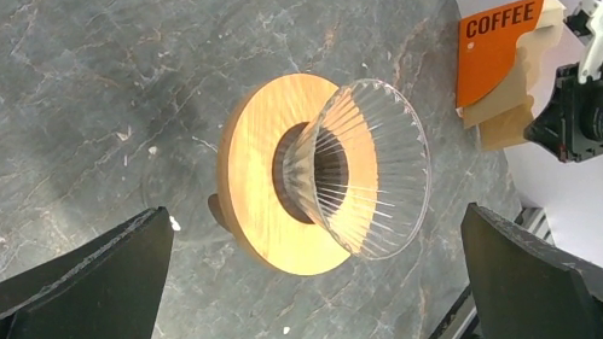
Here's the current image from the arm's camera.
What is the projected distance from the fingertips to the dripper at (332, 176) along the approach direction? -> approx. 0.115 m
